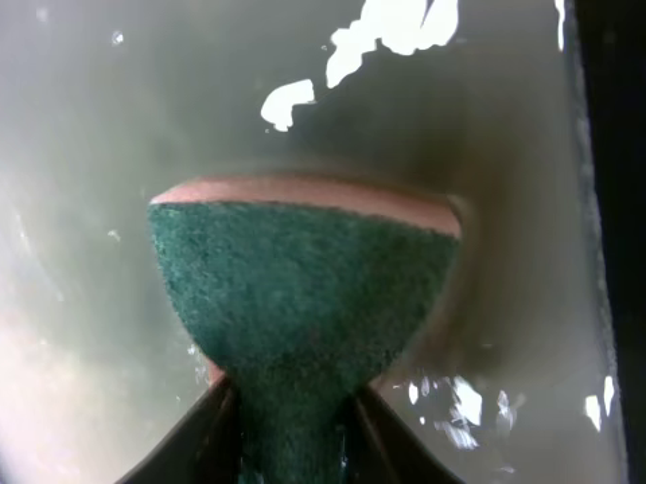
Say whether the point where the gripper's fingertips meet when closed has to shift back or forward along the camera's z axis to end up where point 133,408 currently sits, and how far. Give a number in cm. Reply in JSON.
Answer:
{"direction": "forward", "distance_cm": 2.2}

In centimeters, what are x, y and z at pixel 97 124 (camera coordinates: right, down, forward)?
(-5.2, -2.7, 9.7)

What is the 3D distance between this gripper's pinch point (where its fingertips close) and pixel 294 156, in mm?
53

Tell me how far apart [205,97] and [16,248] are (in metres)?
0.065

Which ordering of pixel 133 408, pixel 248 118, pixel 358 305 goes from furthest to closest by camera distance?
pixel 133 408, pixel 248 118, pixel 358 305

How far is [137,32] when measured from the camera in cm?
9.2

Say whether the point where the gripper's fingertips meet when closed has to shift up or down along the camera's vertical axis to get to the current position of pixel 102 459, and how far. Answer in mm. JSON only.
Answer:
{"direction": "down", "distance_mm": 29}

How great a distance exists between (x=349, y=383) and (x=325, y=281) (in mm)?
20

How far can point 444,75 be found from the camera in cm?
8.8

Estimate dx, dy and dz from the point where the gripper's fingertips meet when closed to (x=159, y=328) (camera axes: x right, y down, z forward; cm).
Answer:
(-3.5, -1.2, 1.5)

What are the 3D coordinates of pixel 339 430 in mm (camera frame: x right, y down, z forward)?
(3, 35, 81)

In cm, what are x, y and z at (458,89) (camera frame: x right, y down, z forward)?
(2.7, -3.0, 8.8)

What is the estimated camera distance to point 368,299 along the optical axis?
7.2 centimetres

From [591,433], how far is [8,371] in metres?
0.151

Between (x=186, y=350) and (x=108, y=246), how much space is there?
0.108 ft

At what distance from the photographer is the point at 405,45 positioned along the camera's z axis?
8.7 centimetres

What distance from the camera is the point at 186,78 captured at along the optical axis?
93 mm

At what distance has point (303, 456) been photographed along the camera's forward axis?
3.15 inches

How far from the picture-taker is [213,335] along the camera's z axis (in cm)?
7.5

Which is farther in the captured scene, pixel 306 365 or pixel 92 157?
pixel 92 157

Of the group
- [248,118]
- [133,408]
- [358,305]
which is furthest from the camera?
[133,408]

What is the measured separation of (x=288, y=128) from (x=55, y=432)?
110 millimetres

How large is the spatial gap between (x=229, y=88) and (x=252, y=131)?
0.010m

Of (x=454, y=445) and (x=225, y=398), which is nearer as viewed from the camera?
(x=225, y=398)

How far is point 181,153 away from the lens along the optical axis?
0.097 meters

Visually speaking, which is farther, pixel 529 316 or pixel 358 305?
pixel 529 316

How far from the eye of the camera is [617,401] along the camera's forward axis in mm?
99
